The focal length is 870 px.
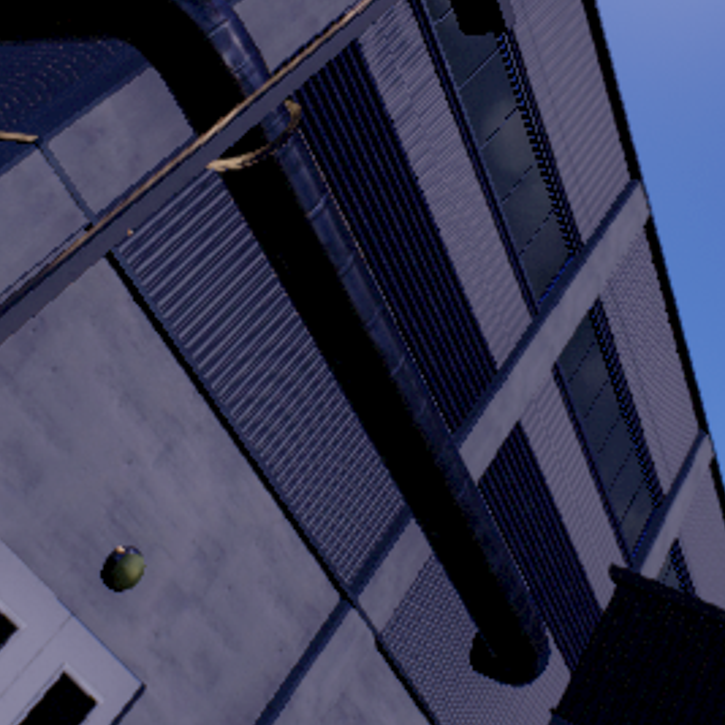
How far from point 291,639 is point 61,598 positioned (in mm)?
3827

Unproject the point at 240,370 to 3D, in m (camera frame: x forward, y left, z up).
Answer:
(11.05, 1.48, -0.02)

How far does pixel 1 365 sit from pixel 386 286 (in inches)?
220

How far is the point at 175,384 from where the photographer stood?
1039 centimetres

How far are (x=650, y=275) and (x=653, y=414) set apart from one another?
3.36 meters

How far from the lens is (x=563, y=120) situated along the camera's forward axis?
1519cm

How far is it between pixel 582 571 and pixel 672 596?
607 cm

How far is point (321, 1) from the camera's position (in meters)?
10.3

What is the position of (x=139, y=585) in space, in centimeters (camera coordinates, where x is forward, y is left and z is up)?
(1074, 250, -240)

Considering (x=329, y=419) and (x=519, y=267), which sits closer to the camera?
(x=329, y=419)

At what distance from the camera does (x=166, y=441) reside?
10510 mm

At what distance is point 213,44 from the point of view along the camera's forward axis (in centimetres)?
796

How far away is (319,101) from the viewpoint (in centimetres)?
1090

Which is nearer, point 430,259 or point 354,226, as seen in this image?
point 354,226

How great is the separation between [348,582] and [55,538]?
4.98 metres

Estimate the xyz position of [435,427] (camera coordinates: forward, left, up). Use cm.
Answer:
(1177, -99, -76)

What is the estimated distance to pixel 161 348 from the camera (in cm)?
1013

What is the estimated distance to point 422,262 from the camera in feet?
43.1

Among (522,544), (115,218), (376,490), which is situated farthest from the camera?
(522,544)

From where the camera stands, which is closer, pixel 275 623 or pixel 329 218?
pixel 329 218

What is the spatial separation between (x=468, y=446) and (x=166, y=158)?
7497 millimetres

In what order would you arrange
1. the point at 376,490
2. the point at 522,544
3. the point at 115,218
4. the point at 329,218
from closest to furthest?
the point at 115,218 < the point at 329,218 < the point at 376,490 < the point at 522,544

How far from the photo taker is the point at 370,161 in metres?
11.8
